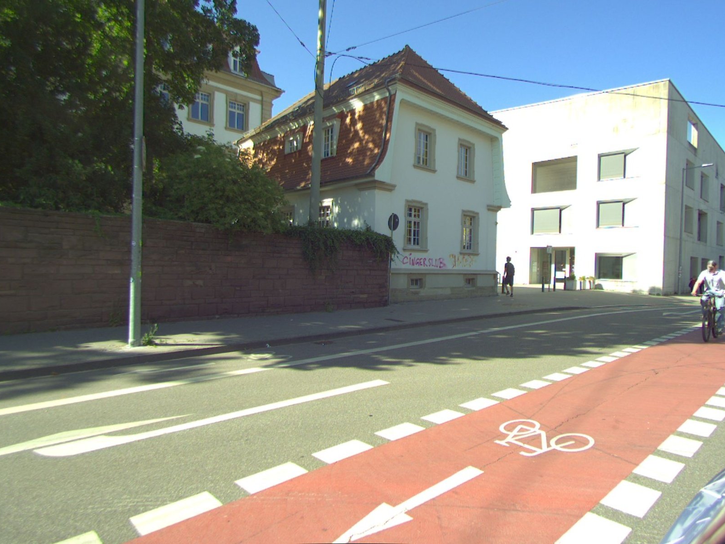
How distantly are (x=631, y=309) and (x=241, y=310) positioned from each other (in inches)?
594

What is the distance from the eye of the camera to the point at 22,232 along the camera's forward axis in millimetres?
8569

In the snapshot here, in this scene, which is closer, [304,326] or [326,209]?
[304,326]

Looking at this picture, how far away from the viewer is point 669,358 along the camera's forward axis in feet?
26.2

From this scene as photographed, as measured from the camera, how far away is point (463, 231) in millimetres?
20388

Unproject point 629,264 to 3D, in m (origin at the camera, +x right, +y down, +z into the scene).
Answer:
(18.47, -0.49, 31.51)

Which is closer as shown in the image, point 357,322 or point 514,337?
point 514,337

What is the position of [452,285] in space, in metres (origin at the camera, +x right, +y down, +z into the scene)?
(3.93, 0.56, 19.74)

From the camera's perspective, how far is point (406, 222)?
17649 mm

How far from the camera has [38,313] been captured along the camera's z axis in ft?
28.9

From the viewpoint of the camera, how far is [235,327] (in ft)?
33.3

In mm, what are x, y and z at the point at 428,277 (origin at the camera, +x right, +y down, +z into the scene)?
(2737, 218, 18627)

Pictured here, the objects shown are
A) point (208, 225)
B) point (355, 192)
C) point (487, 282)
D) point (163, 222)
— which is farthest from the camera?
point (487, 282)

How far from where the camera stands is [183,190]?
36.8 feet

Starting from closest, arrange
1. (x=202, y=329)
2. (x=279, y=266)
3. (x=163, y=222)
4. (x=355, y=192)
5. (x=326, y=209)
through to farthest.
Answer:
(x=202, y=329) → (x=163, y=222) → (x=279, y=266) → (x=355, y=192) → (x=326, y=209)

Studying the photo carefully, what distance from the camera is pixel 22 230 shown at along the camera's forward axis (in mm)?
8573

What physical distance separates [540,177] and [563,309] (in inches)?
860

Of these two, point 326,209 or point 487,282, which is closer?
point 326,209

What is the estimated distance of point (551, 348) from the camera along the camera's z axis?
29.0 feet

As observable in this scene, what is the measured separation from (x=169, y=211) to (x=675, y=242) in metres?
32.6

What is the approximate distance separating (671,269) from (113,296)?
3299cm

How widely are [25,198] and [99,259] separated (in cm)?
202

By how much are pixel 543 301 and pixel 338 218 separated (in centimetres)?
950
